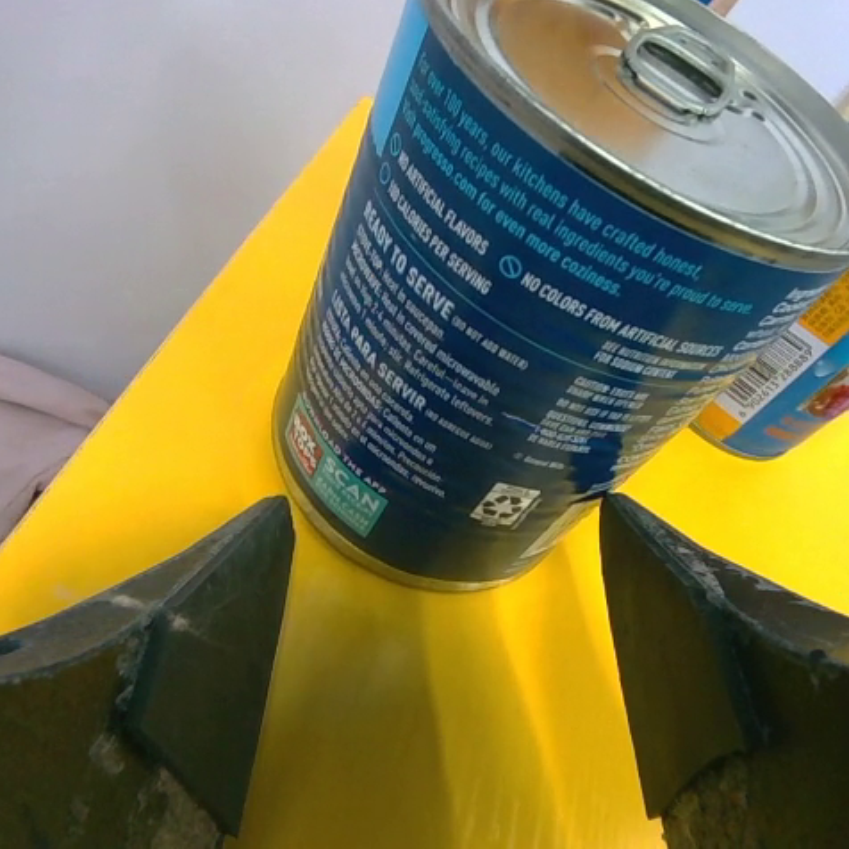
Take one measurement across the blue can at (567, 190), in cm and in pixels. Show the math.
Real size ≈ 12.6 cm
Edges: (282, 463), (735, 31)
Size in pixels = √((735 - 282)² + (463 - 31)²) = 626 px
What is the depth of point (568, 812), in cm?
14.7
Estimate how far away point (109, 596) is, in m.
0.091
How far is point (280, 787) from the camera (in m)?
0.129
